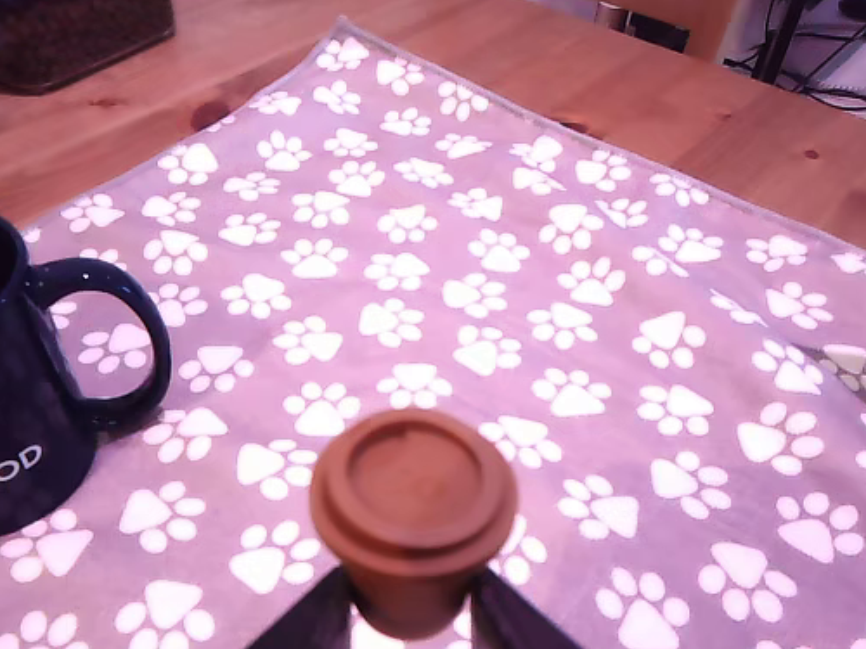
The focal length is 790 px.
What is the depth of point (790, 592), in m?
0.288
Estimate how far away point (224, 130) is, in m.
0.485
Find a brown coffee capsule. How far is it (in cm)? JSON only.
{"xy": [411, 492], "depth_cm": 10.8}
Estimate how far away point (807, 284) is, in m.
0.406
